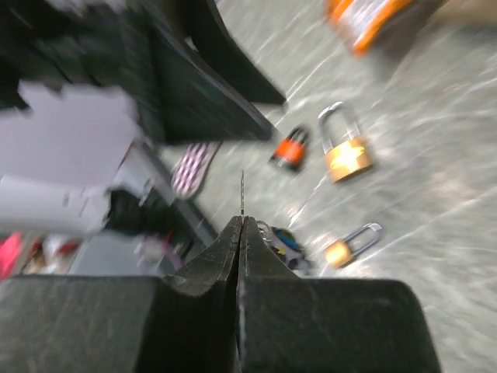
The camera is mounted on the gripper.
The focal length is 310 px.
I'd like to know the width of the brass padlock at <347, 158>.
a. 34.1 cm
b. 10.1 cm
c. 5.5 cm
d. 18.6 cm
c
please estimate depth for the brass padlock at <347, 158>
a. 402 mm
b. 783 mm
a
